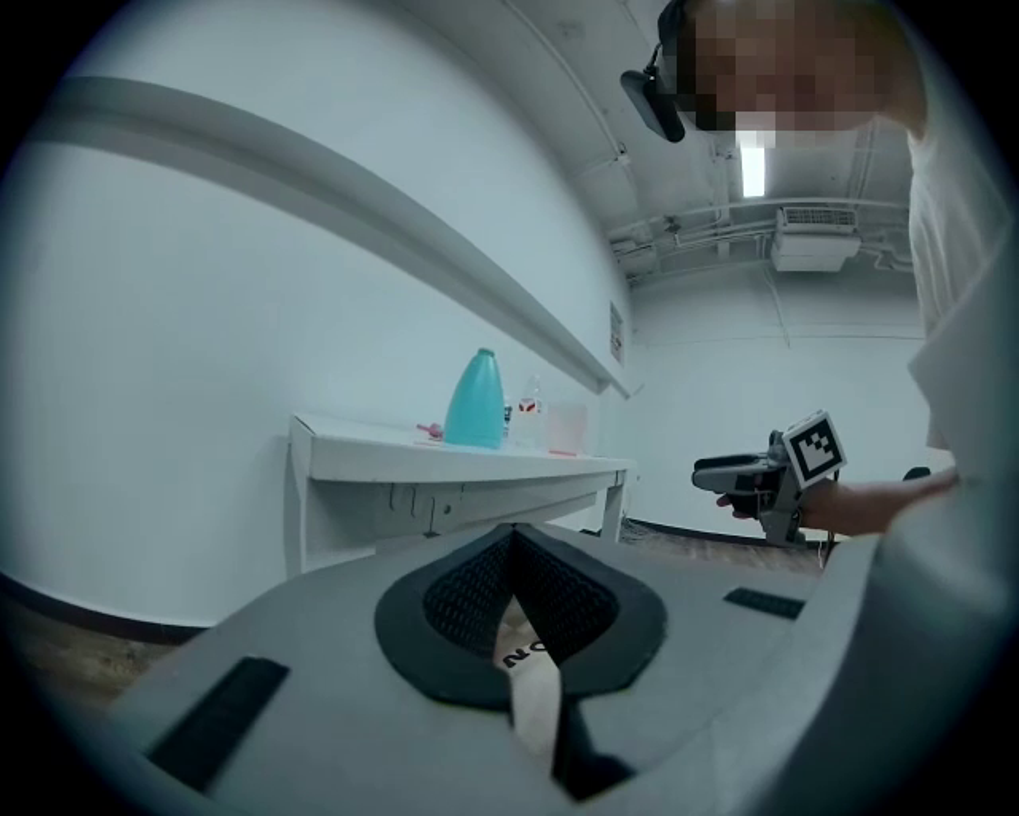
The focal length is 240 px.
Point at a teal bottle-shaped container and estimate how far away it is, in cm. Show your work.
Position in the image: (475, 418)
Edges: (454, 395), (501, 400)
Apparent size = √((501 − 454)² + (400 − 395)²) = 47 px
Actual size ≈ 6.4 cm
Depth = focal length × actual size / apparent size = 240 × 6.4 / 47 = 32.7 cm
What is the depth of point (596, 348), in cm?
175.9
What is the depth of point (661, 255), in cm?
235.3
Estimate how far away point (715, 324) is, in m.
2.138
